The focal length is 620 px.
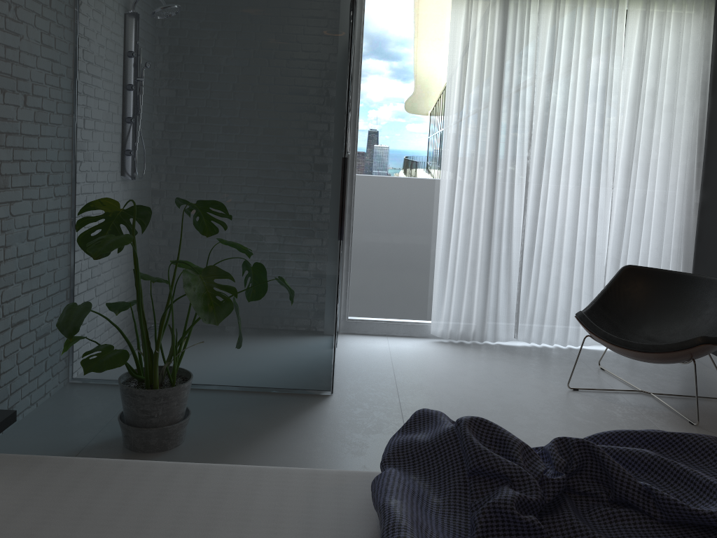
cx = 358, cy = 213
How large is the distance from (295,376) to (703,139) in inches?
128

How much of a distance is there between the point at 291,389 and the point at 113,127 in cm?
166

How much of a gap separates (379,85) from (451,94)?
1.71ft

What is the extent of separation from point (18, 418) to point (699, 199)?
4383mm

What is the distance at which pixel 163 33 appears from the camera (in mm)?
3151

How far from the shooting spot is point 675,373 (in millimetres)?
3994

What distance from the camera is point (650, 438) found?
4.90ft

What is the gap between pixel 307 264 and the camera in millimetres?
3255

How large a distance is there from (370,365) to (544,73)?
234 cm

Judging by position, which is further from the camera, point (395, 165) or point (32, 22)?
point (395, 165)

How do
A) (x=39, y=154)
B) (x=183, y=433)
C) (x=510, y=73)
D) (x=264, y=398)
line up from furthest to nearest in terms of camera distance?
(x=510, y=73) → (x=264, y=398) → (x=39, y=154) → (x=183, y=433)

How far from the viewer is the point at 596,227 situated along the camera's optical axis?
4347 millimetres

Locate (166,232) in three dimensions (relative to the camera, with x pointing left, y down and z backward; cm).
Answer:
(100, 10, -323)

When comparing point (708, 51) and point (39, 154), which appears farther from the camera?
point (708, 51)

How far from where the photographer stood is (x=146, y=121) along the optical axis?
3.19 metres

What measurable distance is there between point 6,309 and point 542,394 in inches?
108

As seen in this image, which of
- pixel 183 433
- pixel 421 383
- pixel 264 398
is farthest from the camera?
pixel 421 383

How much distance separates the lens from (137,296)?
2.51m

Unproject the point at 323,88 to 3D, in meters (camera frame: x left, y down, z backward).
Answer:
(0.18, -0.64, -3.18)

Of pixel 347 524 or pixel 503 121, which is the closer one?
pixel 347 524

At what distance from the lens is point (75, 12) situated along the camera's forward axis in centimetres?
313

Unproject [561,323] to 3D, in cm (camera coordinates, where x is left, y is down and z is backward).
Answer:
(-147, 79, -446)

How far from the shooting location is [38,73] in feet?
9.20
